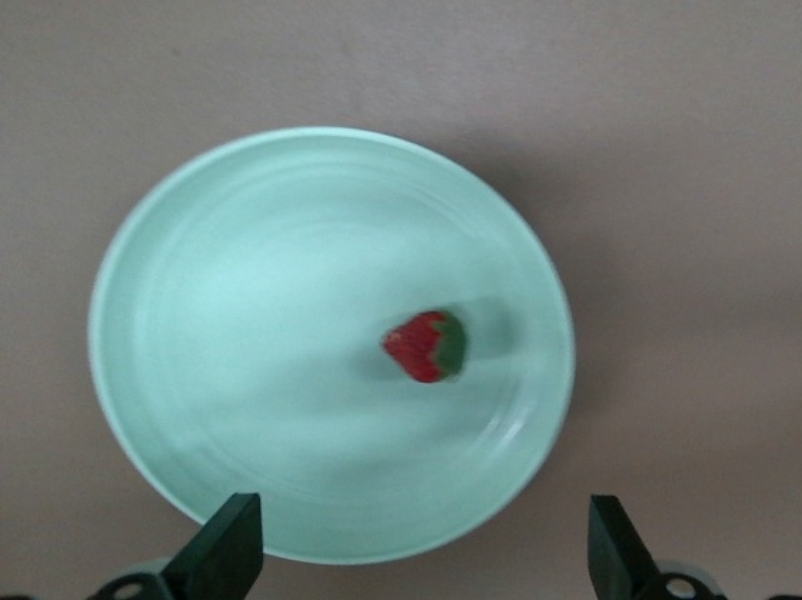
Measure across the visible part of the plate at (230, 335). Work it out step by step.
Physical span ≈ 19.8 cm
Opposite edges: (111, 245), (553, 443)
Span in the image = √((553 - 111)² + (443 - 245)²) = 484 px
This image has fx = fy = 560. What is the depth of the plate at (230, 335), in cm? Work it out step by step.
Distance from the camera = focal length × physical span / span in the image = 560 × 19.8 / 484 = 22.9 cm
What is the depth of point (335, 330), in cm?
25.0
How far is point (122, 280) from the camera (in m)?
0.221
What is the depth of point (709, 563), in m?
0.305
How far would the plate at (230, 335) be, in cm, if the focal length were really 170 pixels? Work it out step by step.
Distance from the camera = focal length × physical span / span in the image = 170 × 19.8 / 484 = 7.0 cm
